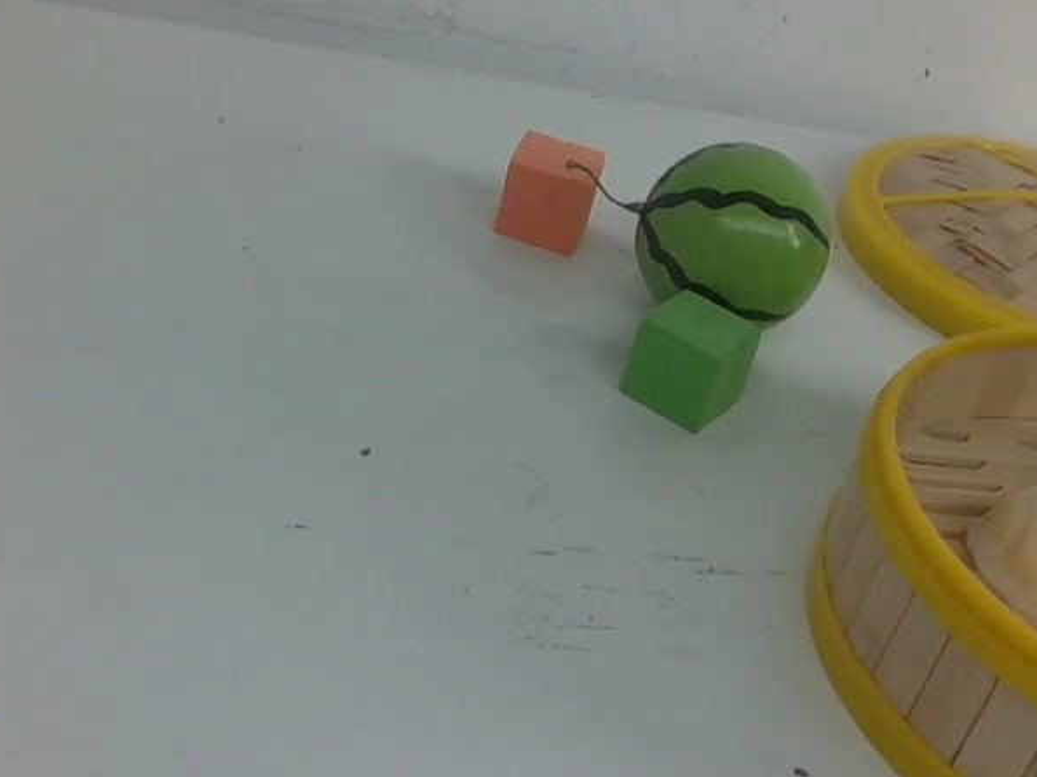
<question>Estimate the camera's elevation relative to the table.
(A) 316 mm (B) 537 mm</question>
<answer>(A)</answer>
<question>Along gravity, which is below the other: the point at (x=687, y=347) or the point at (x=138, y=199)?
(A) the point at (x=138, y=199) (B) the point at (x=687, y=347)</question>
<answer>(A)</answer>
